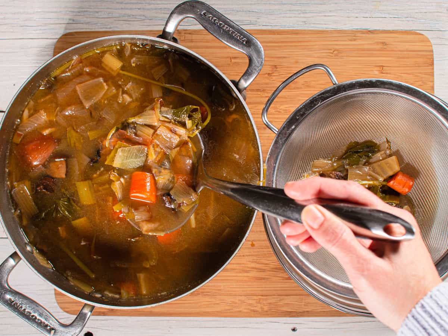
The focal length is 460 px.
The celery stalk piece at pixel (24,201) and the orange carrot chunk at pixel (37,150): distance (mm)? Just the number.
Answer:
57
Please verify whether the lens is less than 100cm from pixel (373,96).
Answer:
yes
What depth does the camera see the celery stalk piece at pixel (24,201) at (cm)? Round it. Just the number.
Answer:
50
